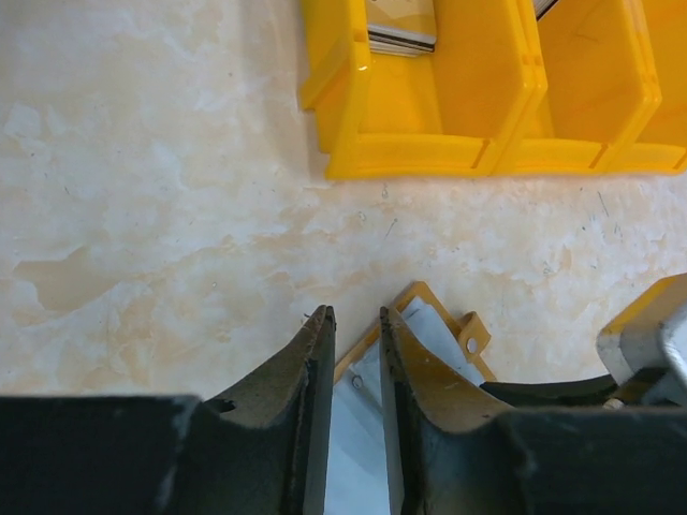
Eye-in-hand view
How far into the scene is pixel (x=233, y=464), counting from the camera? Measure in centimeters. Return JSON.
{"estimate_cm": 5.1}
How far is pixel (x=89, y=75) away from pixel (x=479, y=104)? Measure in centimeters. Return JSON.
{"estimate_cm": 22.9}
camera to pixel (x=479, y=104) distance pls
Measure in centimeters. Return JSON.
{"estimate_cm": 30.1}
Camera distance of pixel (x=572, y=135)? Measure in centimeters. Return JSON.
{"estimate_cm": 37.3}
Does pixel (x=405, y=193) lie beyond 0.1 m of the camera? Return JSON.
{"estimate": true}
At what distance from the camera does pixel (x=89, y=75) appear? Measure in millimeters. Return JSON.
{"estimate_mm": 241}
